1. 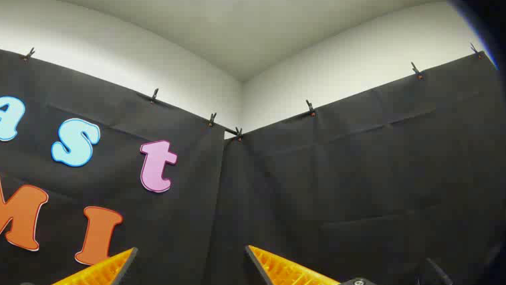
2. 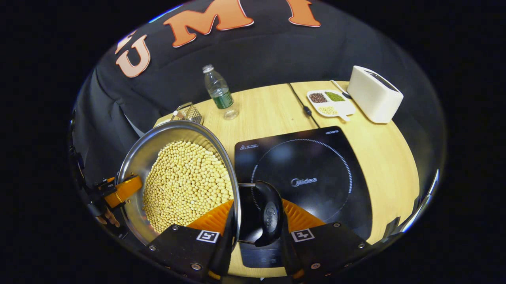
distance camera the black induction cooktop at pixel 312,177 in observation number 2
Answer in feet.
0.7 feet.

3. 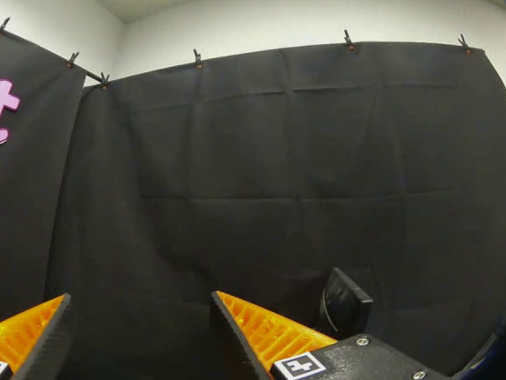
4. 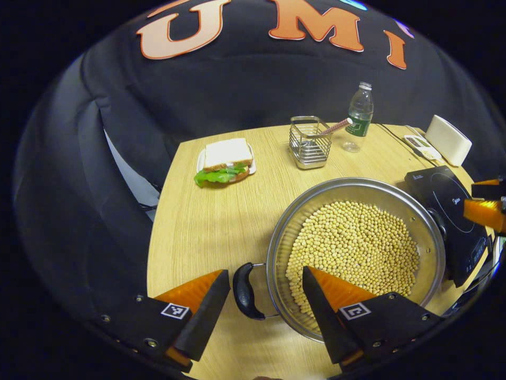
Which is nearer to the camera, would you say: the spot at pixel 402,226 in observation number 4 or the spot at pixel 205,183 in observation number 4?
The spot at pixel 402,226 in observation number 4.

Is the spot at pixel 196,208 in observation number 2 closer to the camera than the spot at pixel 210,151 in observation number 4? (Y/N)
Y.

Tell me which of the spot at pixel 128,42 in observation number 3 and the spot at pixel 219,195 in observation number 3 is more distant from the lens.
The spot at pixel 128,42 in observation number 3.

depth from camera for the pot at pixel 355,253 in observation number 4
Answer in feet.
0.7 feet.

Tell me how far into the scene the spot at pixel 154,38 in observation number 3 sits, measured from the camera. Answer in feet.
5.6 feet.

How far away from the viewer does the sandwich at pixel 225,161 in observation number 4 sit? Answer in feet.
1.1 feet.

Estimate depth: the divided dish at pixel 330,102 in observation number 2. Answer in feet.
1.1 feet.

